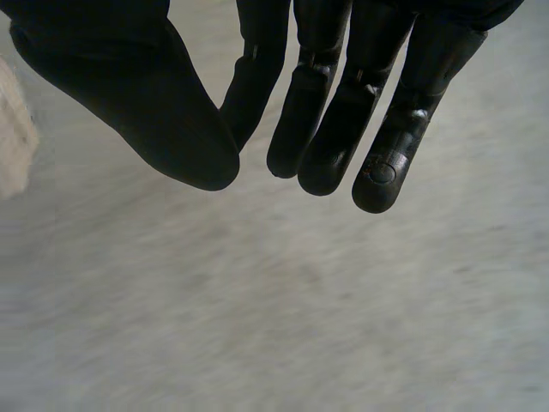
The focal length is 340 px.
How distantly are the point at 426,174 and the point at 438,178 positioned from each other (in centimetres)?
3.0

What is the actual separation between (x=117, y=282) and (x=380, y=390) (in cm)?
48.8

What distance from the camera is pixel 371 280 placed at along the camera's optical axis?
0.642m

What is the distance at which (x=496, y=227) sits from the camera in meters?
0.732

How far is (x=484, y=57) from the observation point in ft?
2.839

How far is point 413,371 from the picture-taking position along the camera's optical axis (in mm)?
616

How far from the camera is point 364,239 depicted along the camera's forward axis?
0.662 meters

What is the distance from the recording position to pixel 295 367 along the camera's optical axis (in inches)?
22.59

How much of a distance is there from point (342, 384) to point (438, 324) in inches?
8.85

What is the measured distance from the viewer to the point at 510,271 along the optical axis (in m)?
0.708

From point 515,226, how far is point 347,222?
1.308 feet

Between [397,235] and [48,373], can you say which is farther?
[397,235]

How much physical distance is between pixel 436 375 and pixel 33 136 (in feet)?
2.750

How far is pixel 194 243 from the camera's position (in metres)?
0.590

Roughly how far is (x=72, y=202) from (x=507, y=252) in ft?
2.827

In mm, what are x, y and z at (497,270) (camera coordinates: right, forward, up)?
(476, 703, -142)

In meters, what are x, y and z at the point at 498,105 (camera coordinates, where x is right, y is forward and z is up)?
(0.570, 0.839, 0.246)

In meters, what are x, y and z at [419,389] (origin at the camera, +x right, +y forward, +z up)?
(0.271, 0.610, -0.339)

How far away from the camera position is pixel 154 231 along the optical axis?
0.580 metres
